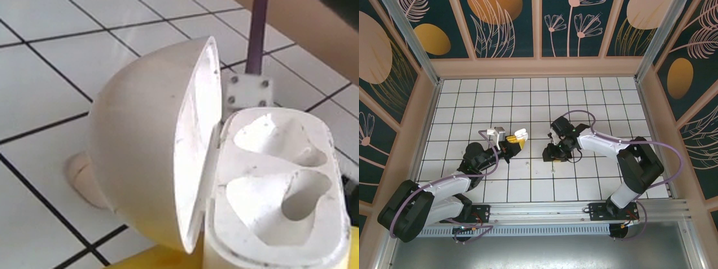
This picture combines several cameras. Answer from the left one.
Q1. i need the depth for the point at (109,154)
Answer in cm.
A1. 7.2 centimetres.

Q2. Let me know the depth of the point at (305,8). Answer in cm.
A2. 77.8 centimetres.

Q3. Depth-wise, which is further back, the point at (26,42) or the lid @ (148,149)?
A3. The point at (26,42).

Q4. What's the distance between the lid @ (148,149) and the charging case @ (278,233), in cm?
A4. 2.2 centimetres.

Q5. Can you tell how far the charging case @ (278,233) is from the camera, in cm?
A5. 7.3 centimetres.

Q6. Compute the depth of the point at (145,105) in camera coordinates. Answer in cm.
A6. 7.2 centimetres.

